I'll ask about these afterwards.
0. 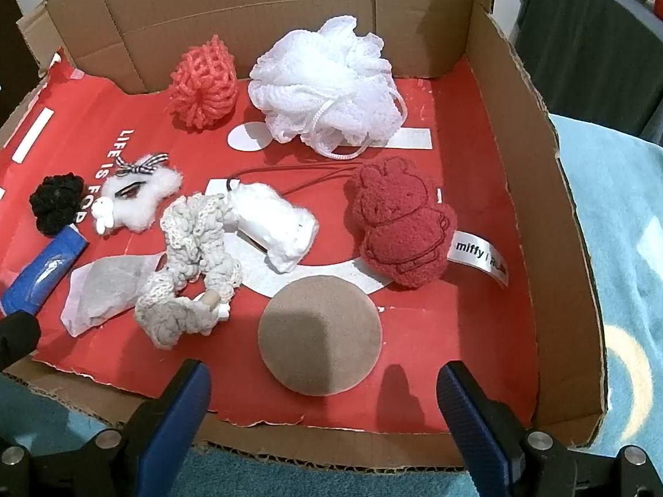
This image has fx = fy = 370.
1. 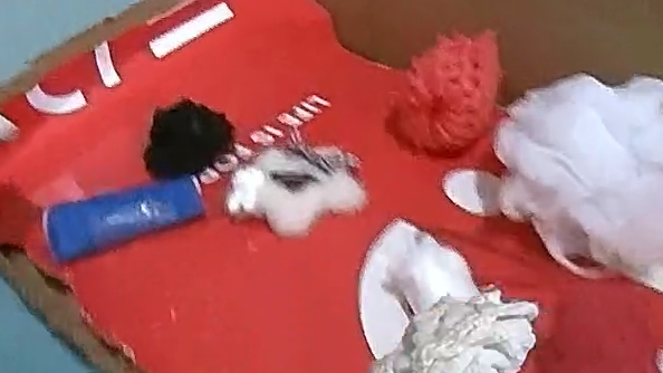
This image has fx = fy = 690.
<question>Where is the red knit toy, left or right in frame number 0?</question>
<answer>Left</answer>
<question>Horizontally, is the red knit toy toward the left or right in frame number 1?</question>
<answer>Right</answer>
